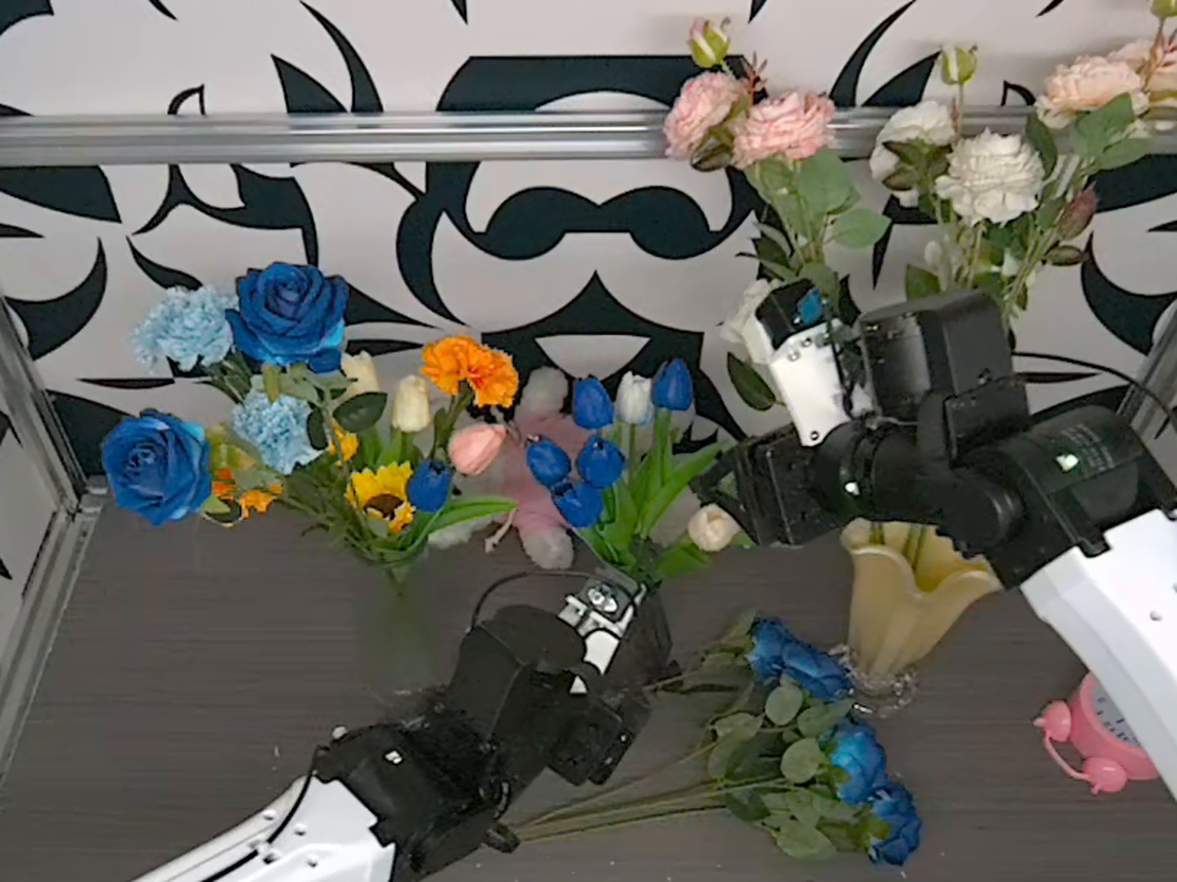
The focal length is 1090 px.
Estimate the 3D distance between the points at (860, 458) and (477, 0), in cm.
53.2
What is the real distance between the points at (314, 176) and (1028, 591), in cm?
74.8
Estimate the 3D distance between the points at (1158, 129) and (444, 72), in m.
0.577
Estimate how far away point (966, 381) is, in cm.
53.9
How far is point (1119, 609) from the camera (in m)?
0.481
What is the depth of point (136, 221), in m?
1.027
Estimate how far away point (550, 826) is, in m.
0.953
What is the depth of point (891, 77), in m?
0.935
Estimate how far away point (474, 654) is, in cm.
58.9
